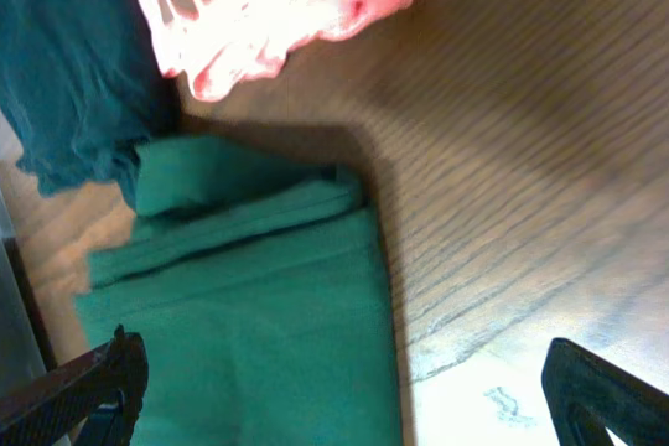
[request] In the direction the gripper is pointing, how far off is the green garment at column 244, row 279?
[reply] 0.060 m
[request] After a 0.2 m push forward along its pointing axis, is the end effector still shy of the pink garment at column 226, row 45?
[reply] no
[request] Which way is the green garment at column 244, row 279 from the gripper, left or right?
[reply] left
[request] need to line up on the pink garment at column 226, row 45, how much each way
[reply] 0.051 m to the left; 0.069 m up
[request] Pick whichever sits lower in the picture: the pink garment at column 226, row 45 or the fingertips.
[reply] the fingertips
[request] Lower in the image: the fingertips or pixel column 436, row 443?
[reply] pixel column 436, row 443
